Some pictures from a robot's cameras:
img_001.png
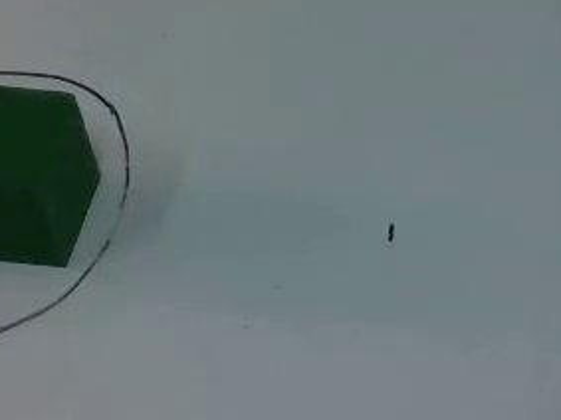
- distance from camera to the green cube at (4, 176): 0.451 m.
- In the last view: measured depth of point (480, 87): 0.530 m.
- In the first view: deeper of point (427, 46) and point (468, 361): Point (427, 46).
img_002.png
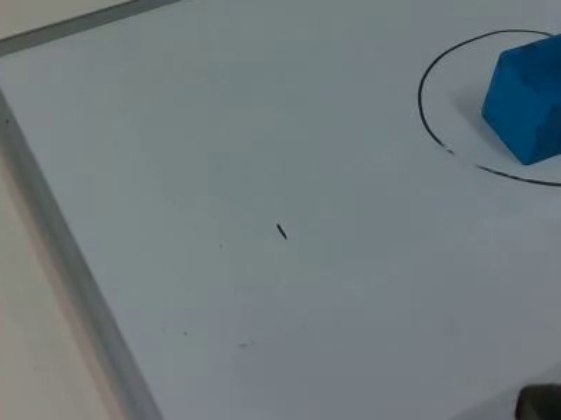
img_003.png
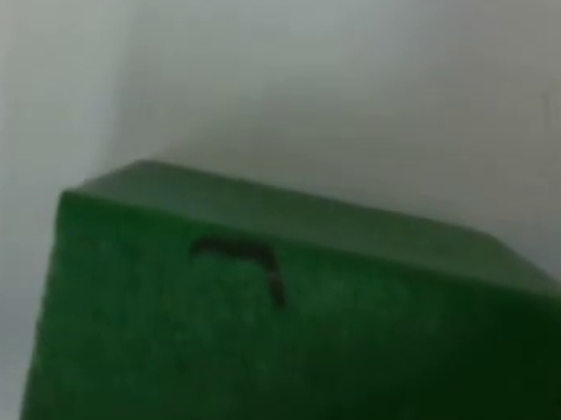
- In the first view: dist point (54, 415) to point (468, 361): 0.150 m.
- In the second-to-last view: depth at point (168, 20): 0.614 m.
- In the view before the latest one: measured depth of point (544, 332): 0.448 m.
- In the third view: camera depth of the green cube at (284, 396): 0.094 m.
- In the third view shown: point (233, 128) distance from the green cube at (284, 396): 0.058 m.
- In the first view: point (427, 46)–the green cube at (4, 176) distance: 0.204 m.
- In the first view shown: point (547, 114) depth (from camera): 0.516 m.
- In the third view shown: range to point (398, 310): 0.093 m.
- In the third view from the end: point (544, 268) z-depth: 0.463 m.
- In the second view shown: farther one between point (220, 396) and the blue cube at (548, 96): The blue cube at (548, 96).
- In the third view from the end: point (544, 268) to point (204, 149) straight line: 0.154 m.
